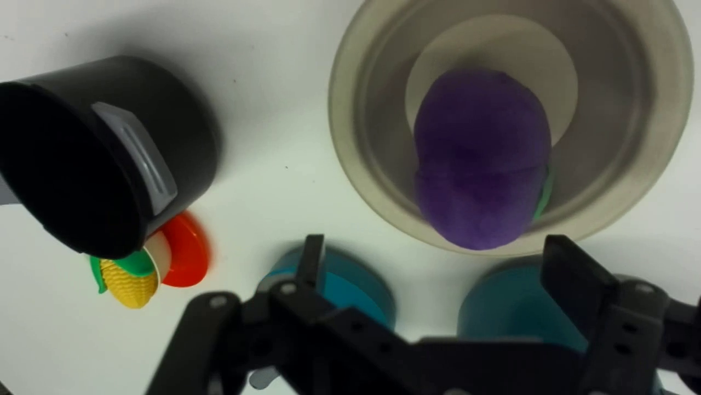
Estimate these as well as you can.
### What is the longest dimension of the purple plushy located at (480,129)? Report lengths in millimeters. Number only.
80

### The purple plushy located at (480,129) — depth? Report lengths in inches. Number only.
6.5

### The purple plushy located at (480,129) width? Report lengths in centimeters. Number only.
5.4

